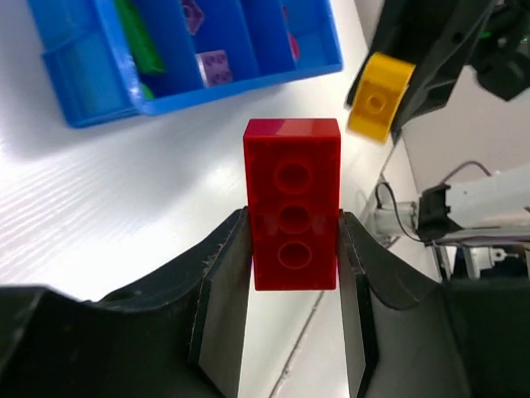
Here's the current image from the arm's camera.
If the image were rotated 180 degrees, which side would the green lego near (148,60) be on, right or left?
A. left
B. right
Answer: B
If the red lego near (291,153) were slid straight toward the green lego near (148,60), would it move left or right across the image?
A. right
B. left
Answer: B
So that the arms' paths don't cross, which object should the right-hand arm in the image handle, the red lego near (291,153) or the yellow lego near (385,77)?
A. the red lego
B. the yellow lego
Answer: B
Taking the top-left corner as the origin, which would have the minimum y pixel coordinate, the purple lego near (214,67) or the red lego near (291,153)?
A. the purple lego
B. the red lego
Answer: A
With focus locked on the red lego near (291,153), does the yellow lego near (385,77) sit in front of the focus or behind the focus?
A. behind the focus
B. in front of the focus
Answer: A
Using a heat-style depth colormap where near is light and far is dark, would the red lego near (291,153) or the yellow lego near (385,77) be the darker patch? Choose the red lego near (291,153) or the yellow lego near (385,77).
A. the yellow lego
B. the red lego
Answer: A
